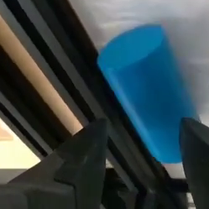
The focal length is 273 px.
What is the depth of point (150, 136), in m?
0.11
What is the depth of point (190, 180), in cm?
9.1
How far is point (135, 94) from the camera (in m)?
0.10
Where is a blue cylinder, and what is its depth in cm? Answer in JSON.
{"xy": [145, 88], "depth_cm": 10.1}
